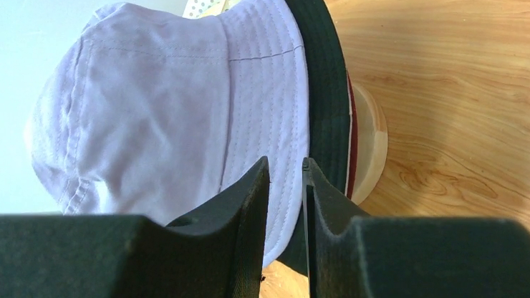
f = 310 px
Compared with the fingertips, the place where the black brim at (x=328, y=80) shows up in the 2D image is higher.
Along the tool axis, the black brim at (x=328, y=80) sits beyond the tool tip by 6.5 cm.
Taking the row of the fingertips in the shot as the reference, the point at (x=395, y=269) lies below it.
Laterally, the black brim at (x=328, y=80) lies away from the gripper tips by 2.4 cm to the right.
